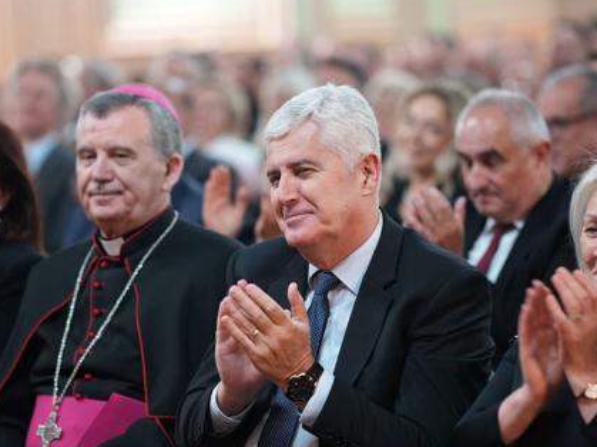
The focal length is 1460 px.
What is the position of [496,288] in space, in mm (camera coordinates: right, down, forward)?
(495, 162, 3648)

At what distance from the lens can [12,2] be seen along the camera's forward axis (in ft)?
37.1

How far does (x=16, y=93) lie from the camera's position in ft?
20.9

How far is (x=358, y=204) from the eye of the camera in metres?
2.79

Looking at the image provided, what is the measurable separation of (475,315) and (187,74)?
5474 millimetres

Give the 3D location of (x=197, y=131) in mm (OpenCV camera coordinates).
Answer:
(-464, -421, 6712)

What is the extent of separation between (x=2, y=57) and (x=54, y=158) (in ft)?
19.4

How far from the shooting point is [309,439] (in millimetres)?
2728

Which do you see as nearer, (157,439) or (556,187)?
(157,439)

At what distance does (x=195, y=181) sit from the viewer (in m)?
5.51

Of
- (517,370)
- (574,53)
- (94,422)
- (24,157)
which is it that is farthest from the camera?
(574,53)

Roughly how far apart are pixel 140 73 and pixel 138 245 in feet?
29.4

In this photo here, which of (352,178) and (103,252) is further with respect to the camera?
(103,252)

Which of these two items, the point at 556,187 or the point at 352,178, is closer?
the point at 352,178

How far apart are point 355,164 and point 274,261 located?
0.30m

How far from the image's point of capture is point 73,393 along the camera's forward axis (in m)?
3.21

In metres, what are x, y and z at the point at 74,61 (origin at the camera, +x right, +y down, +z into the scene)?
(-1.49, -1.07, 9.73)

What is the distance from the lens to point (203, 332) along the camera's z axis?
316 centimetres

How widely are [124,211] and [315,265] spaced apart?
0.62m

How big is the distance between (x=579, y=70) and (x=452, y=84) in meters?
0.69

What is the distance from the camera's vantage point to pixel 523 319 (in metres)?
2.46

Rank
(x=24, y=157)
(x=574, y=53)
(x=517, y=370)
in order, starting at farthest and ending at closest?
1. (x=574, y=53)
2. (x=24, y=157)
3. (x=517, y=370)

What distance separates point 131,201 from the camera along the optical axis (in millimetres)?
3270
